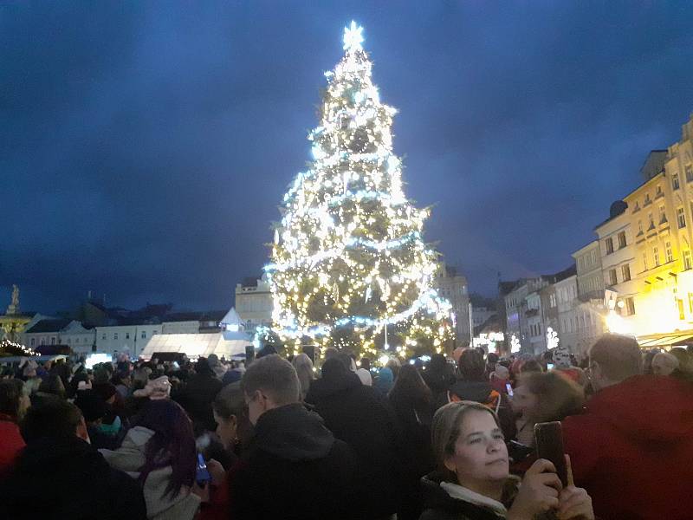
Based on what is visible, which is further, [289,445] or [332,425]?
[332,425]

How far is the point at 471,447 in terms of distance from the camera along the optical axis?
7.37ft

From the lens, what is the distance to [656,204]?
42.4 meters

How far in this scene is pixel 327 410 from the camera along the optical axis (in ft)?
15.4

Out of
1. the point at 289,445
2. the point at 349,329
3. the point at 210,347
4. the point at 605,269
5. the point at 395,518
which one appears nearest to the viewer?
the point at 289,445

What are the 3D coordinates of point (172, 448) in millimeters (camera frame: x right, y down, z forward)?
(-1029, 1116, 3236)

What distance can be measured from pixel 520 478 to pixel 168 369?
39.6 ft

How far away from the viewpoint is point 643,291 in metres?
44.8

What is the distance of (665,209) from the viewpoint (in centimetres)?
4081

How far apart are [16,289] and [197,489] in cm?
4814

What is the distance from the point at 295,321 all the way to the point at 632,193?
3597cm

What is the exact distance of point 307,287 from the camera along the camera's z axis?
72.8ft

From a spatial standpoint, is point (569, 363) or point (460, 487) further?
point (569, 363)

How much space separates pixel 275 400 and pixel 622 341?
2.13m

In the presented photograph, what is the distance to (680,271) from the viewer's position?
38375mm

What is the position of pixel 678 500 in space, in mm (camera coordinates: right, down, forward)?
(1620, 1172, 2664)

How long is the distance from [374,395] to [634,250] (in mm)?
48707

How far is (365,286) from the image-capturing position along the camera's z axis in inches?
879

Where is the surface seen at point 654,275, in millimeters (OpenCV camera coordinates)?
(23924, 1178, 42438)

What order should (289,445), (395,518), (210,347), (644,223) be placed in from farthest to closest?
(644,223) → (210,347) → (395,518) → (289,445)

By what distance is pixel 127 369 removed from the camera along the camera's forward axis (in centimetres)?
1349

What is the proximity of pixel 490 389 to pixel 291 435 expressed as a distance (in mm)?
3250

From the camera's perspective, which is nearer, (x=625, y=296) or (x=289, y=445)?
(x=289, y=445)
